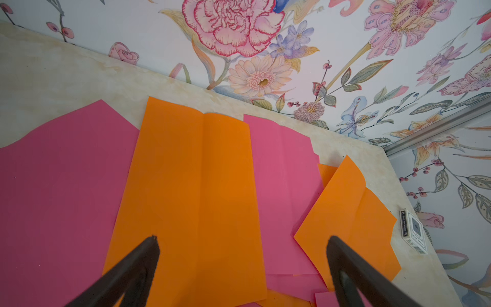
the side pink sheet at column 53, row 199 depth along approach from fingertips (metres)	0.091
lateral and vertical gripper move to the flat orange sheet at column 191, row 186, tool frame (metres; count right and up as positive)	[-0.083, -0.086]
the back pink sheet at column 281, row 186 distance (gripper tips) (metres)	0.276
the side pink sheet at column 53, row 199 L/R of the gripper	left
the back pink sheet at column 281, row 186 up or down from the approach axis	down
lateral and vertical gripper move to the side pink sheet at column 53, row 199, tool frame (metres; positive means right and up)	[-0.221, -0.050]
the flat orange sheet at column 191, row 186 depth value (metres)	0.276
